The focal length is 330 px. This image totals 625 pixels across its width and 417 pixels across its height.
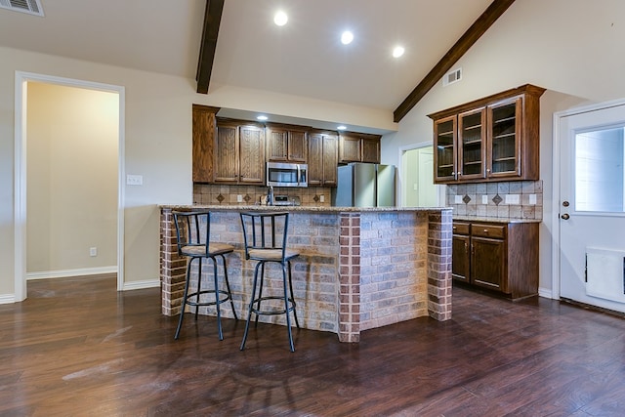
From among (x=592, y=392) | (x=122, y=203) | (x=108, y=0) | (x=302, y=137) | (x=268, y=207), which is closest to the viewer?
(x=592, y=392)

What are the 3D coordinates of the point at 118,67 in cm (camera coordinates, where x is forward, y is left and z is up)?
(387, 230, 167)

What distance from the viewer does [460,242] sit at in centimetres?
406

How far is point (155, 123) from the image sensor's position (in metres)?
4.07

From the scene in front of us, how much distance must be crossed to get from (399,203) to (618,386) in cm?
408

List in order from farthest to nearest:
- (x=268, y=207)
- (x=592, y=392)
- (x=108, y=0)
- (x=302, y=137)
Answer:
1. (x=302, y=137)
2. (x=108, y=0)
3. (x=268, y=207)
4. (x=592, y=392)

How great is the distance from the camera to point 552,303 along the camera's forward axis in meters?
3.48

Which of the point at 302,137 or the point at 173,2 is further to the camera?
the point at 302,137

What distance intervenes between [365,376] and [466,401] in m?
0.56

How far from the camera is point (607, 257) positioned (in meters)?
3.19

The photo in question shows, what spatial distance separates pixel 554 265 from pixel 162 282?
4.18m

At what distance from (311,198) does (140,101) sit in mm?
3039

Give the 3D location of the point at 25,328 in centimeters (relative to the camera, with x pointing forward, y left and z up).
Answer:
(275, 241, -101)

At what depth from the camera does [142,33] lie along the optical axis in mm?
3541

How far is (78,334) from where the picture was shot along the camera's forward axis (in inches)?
104

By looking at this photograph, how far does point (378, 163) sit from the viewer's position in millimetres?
6191

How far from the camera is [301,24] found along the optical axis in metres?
3.81

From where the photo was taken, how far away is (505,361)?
2.19m

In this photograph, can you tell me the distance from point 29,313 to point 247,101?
11.2 feet

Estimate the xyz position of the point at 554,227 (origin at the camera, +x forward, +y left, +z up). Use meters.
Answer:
(3.62, -2.68, -0.21)

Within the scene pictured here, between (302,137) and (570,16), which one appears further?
(302,137)

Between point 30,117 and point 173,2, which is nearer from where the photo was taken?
point 173,2

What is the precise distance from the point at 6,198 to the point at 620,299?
623cm
